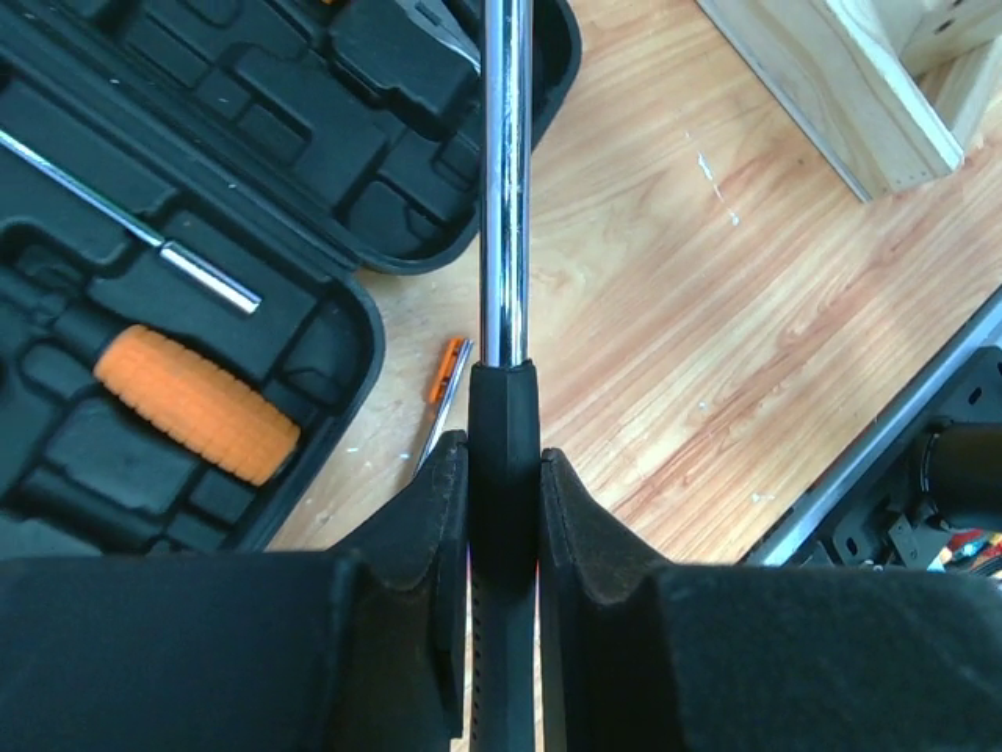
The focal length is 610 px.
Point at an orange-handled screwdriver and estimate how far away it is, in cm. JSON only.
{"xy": [179, 390], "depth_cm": 18.7}
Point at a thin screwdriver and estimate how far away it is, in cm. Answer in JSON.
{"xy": [173, 251], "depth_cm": 19.6}
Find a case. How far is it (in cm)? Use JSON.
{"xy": [293, 140], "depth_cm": 21.4}
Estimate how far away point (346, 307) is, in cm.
22.1
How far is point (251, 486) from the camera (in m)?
0.216
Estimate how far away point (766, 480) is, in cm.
32.4
